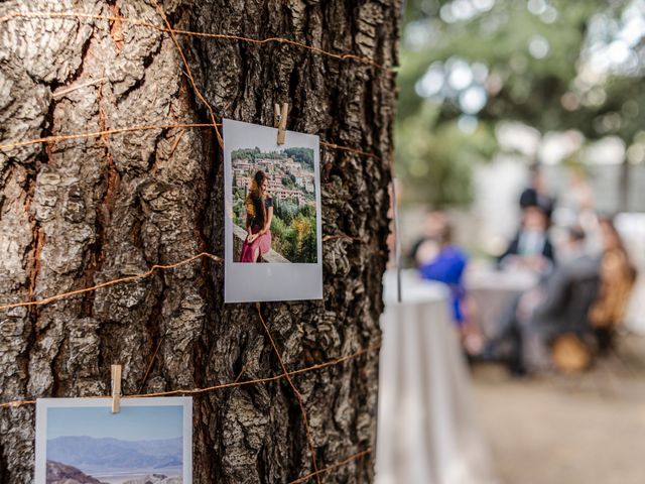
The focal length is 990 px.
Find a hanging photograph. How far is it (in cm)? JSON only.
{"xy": [272, 214], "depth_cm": 64.0}
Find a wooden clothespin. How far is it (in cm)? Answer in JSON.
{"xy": [116, 388], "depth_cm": 60.6}
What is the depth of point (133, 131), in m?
0.612
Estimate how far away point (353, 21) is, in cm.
70.1
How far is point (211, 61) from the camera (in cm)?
62.7
